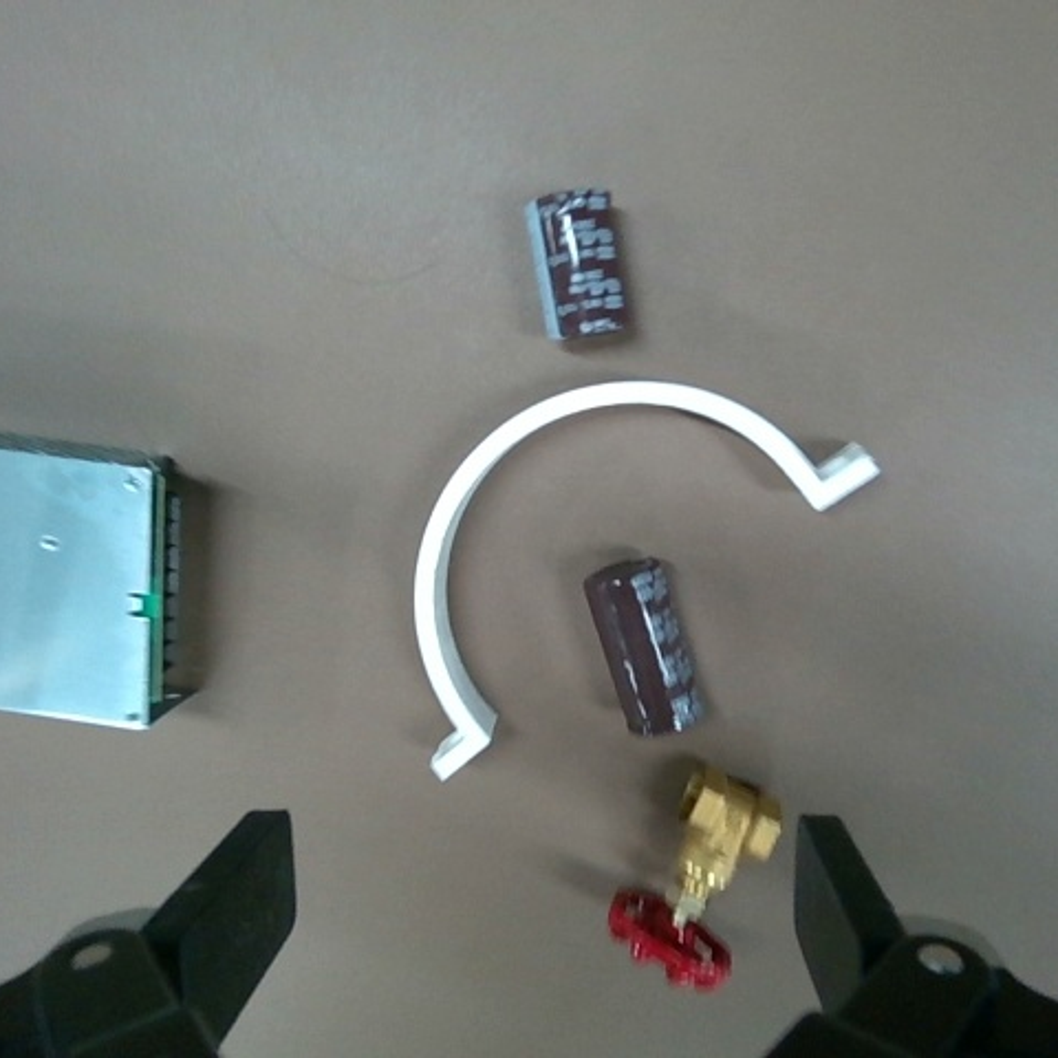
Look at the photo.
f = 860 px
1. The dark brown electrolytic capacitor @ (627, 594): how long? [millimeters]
approximately 66 millimeters
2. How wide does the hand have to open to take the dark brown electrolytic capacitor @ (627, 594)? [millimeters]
approximately 29 millimeters
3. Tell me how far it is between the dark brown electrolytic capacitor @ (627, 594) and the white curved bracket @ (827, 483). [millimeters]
approximately 80 millimeters
